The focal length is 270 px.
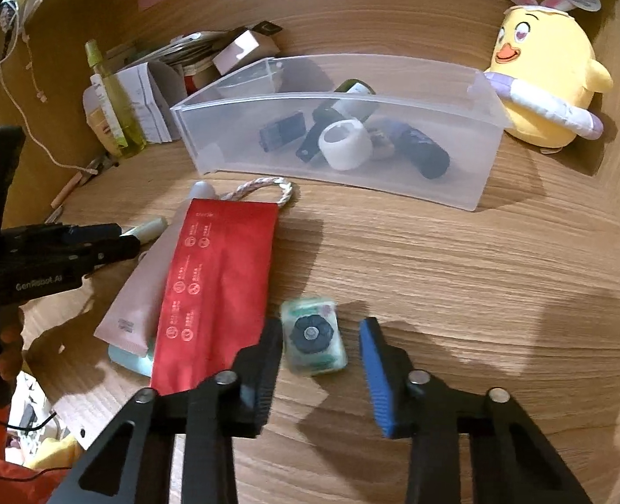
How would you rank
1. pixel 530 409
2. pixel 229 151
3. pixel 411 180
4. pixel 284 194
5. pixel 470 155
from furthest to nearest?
1. pixel 229 151
2. pixel 284 194
3. pixel 411 180
4. pixel 470 155
5. pixel 530 409

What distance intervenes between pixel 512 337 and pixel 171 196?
0.294 meters

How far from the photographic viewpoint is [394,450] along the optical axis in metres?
0.088

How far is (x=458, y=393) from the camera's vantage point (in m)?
0.066

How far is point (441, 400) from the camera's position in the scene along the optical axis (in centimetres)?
6.1

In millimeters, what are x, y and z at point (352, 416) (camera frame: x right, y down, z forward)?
(18, 71, 102)

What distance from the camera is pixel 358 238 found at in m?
0.168

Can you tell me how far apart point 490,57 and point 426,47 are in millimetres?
95

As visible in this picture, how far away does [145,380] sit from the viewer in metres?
0.123

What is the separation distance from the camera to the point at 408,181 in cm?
17.5

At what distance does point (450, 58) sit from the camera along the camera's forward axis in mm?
271

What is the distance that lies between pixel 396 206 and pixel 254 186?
0.114m

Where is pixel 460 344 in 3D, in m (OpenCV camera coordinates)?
(0.074, 0.045, 0.113)

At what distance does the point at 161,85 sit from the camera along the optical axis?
0.276 metres

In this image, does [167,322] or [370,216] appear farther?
[370,216]

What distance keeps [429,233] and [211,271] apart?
13.1cm

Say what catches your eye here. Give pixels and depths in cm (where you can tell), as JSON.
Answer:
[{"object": "yellow plush chick", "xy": [545, 85]}, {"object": "clear plastic bin", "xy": [324, 98]}, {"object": "red pouch", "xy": [218, 275], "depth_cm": 13.2}, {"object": "pink tube", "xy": [139, 293], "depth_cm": 13.0}, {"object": "small translucent green case", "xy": [313, 341], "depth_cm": 11.4}, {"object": "white tape roll", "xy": [346, 145], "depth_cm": 17.3}]

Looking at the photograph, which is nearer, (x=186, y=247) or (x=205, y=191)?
(x=186, y=247)
